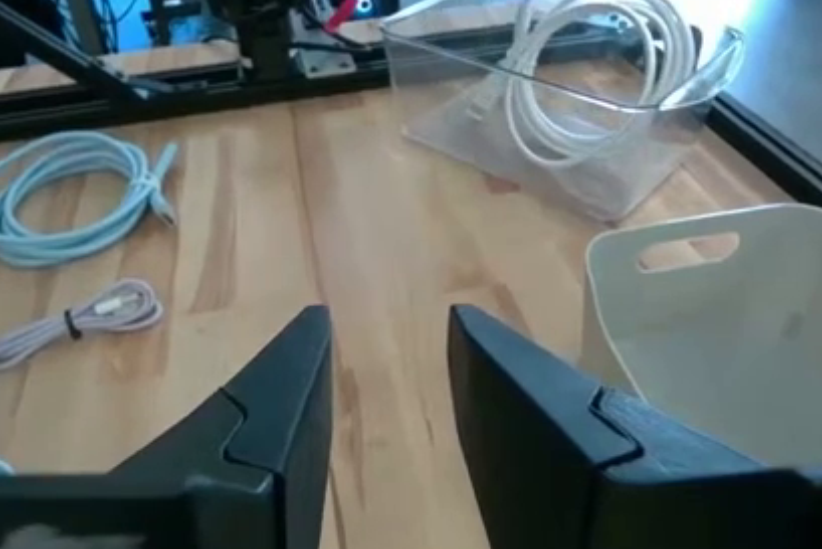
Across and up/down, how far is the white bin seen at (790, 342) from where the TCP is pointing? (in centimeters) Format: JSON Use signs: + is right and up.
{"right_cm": 23.8, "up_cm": -12.9}
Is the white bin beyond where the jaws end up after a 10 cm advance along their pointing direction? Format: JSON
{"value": true}
